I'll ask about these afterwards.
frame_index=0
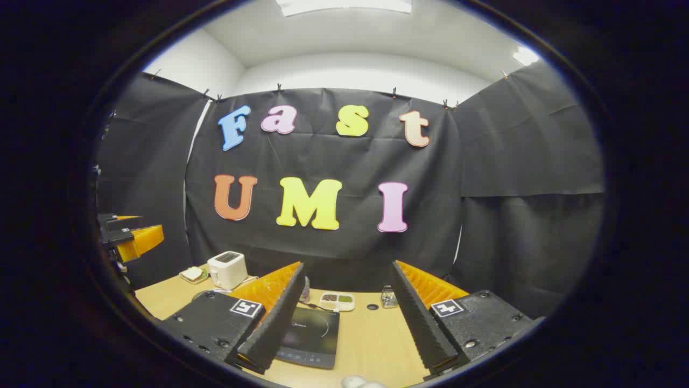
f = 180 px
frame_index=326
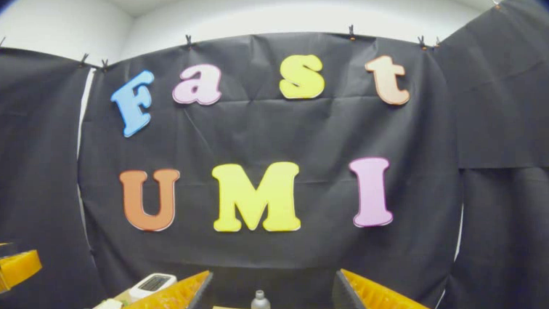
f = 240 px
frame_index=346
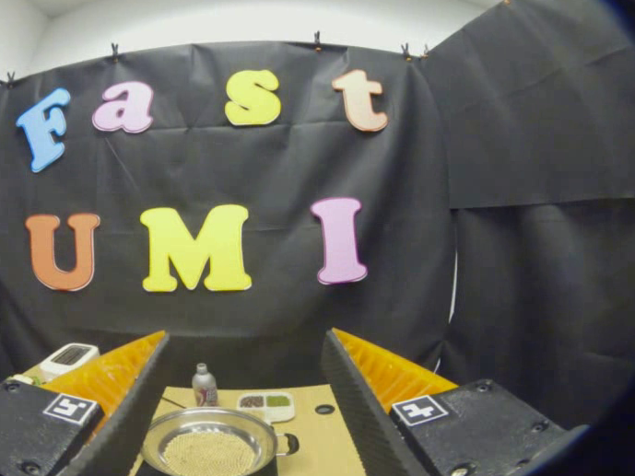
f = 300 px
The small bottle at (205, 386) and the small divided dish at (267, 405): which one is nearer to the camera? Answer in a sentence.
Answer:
In the comparison between the small bottle at (205, 386) and the small divided dish at (267, 405), the closer to the camera is the small bottle.
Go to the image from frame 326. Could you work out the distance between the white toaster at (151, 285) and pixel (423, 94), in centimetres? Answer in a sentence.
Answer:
Taking depth into account, the white toaster at (151, 285) and pixel (423, 94) are 150.8 cm apart.
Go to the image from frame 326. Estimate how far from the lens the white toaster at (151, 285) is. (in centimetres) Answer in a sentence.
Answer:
The camera's distance to the white toaster at (151, 285) comes out to 64.6 cm.
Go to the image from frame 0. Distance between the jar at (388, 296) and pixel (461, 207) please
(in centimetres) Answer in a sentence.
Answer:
The actual distance between the jar at (388, 296) and pixel (461, 207) is close to 75.5 cm.
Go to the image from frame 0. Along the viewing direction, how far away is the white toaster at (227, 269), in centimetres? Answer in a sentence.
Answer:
The distance from the camera to the white toaster at (227, 269) is 60.1 cm.
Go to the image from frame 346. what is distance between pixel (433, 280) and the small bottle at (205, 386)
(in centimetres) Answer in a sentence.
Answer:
The Euclidean distance from pixel (433, 280) to the small bottle at (205, 386) measures 84.1 cm.
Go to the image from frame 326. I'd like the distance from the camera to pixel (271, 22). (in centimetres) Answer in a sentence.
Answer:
The range from the camera to pixel (271, 22) is 123.6 cm.
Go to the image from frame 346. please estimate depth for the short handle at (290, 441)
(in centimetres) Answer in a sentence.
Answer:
The short handle at (290, 441) sits 54.3 cm from the camera.
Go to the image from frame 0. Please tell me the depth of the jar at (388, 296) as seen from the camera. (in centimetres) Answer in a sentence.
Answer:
Looking through the camera, the jar at (388, 296) is about 63.7 cm away.
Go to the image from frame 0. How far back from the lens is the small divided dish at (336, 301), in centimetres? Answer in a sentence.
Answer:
By my estimate, the small divided dish at (336, 301) is 69.2 cm from the camera.
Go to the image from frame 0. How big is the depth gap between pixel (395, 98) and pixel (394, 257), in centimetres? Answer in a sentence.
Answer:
The depth of pixel (395, 98) minus the depth of pixel (394, 257) comes out to 18.0 cm.
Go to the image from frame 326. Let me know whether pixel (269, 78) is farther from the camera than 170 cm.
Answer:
no
